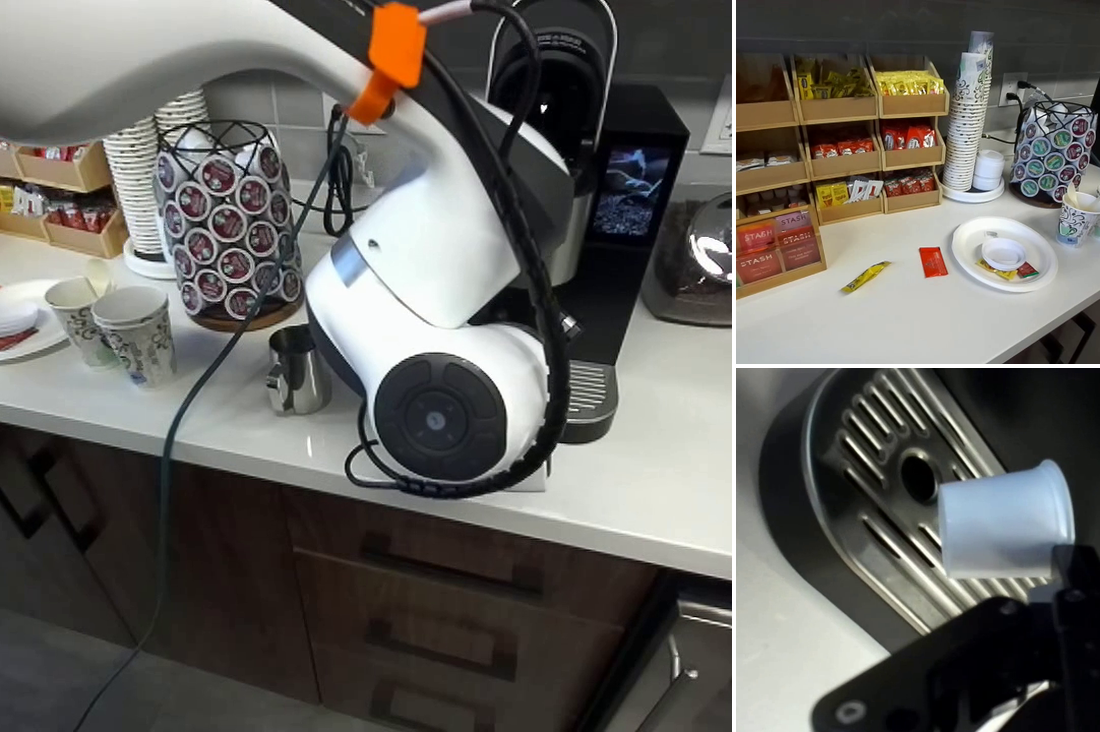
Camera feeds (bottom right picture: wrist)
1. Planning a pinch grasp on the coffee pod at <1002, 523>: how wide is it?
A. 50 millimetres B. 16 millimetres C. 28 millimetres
A. 50 millimetres
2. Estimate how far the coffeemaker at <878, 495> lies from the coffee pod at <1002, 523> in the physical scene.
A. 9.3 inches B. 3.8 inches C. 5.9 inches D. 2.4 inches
D. 2.4 inches
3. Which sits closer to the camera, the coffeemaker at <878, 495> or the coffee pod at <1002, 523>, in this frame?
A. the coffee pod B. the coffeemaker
A. the coffee pod
